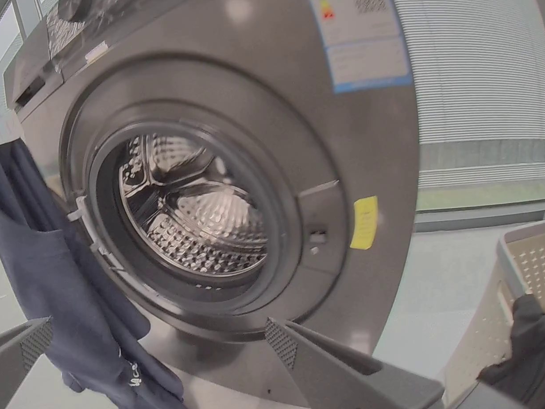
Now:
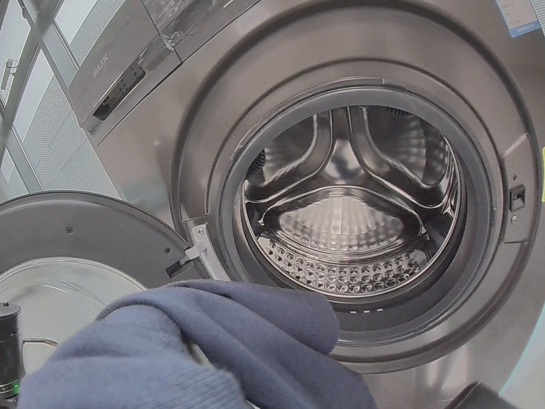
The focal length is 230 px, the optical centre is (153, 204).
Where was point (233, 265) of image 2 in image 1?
[100, 229]
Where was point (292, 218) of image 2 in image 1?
[188, 202]
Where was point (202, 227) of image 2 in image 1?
[81, 198]
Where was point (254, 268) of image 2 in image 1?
[119, 234]
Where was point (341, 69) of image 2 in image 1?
[156, 106]
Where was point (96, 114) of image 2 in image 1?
[18, 101]
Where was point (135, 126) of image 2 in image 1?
[40, 118]
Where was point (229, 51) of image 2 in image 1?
[89, 81]
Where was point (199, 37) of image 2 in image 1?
[74, 67]
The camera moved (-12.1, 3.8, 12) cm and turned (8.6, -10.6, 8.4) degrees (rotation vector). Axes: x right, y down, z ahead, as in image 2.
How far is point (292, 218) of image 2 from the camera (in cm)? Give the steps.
Same point in image 1: (188, 202)
Lens distortion: too large to triangulate
Estimated depth ~ 51.9 cm
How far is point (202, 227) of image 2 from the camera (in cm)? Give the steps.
Same point in image 1: (81, 198)
Lens distortion: small
Without the rotation = (81, 198) rotated by (-8.6, 10.6, -8.4) degrees = (127, 239)
Disparity in x = 127 - 202 = -75 px
Pixels from centre = 127 - 153 = -26 px
Depth = (focal length * move right - pixels from centre * move ahead) / disparity = (230 * (-12.1) - (-26) * 12) / (-75) = (-2783 - (-312)) / (-75) = -2471 / (-75) = 32.9 cm
